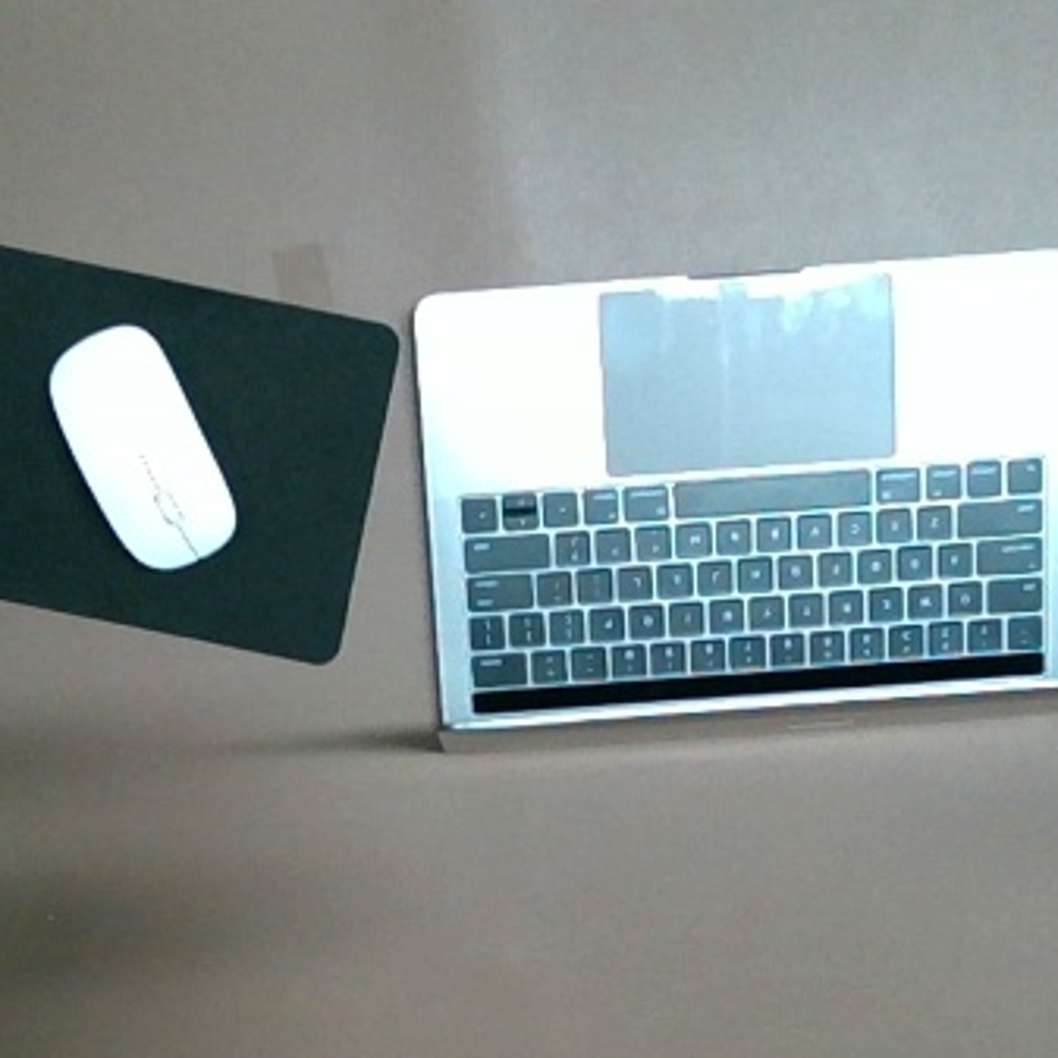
(1) What horizontal direction, left or right, takes the white mouse at [130, 428] to the laptop at [751, 494] in this picture?
Solution: right
(2) Would the white mouse at [130, 428] be too wide for fingers opened to 10 cm?
Solution: nope
